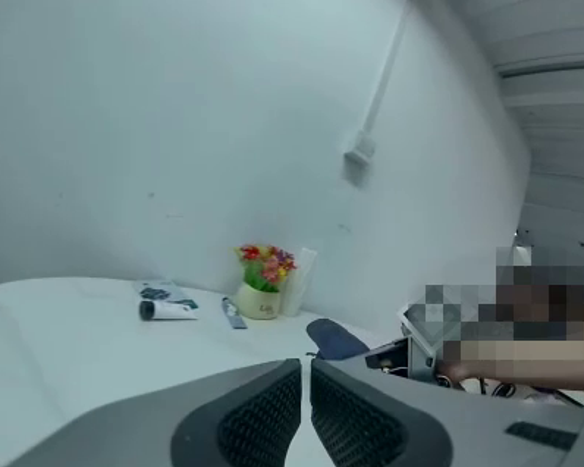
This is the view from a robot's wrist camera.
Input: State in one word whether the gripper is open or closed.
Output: Closed
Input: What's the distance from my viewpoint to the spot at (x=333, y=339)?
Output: approx. 12.6 inches
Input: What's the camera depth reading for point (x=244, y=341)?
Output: approx. 17.3 inches
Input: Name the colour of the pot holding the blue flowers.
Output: The flowers are red, pink and yellow; the pot is cream.
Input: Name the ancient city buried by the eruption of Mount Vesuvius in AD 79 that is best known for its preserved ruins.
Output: Pompeii
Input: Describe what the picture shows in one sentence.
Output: A gripper with dark textured fingers points over a white table against a pale wall, with a small pot of colourful flowers, a white tube, a dark blue object and a grey device on the table, and a pixelated area at the right.
